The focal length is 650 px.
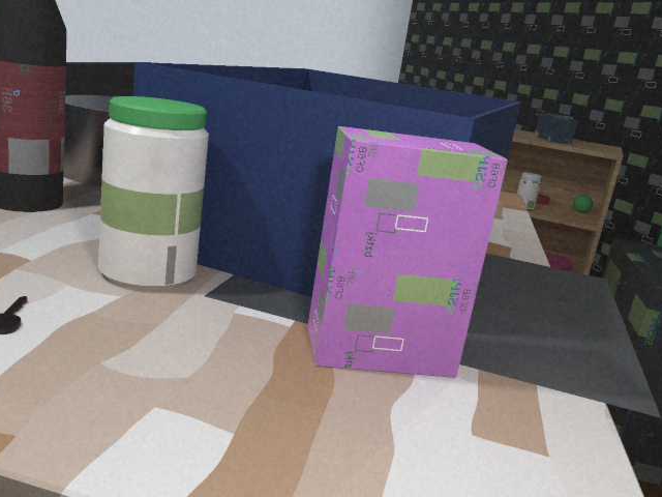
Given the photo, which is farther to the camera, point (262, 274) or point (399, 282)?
point (262, 274)

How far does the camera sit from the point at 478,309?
1.946ft

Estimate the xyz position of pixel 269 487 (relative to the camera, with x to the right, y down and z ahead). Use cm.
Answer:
(-3.0, 11.6, 31.5)

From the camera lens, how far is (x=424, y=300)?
1.426ft

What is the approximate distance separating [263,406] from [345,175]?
0.486ft

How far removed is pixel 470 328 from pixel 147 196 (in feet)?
0.928

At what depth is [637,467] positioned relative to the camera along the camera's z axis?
1.830m

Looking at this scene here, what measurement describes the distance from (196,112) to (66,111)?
378 millimetres

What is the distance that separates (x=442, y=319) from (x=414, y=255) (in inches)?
2.01

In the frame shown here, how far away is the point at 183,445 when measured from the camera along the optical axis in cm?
33.5

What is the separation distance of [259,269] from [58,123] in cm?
28.1

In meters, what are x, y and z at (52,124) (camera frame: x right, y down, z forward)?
(-0.287, -0.128, 0.653)

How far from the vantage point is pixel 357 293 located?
16.81 inches

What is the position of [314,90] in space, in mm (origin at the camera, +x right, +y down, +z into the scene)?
(-23, -226, 928)

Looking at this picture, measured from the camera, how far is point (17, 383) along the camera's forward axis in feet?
1.192

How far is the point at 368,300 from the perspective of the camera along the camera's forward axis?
0.430m

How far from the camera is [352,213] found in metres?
0.409

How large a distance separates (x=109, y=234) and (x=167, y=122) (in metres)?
0.103

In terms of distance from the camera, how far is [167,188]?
49.2 centimetres
